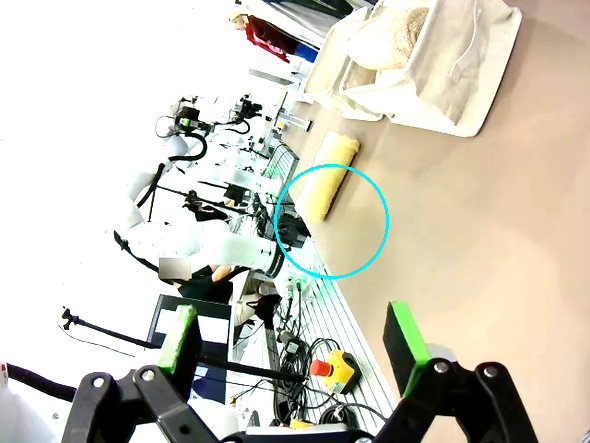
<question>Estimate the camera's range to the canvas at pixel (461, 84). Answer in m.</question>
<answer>0.364 m.</answer>
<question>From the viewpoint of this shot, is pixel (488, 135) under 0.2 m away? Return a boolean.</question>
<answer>False</answer>
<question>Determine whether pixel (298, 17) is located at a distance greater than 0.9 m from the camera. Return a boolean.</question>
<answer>True</answer>
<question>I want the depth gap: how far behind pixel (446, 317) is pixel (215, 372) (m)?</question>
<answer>0.875 m.</answer>
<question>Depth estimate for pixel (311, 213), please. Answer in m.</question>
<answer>0.780 m.</answer>
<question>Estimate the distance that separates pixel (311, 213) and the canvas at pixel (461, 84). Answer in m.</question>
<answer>0.476 m.</answer>
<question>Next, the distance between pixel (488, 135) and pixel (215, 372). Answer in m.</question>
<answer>1.238 m.</answer>
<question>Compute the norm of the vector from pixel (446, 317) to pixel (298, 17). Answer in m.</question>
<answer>1.972 m.</answer>
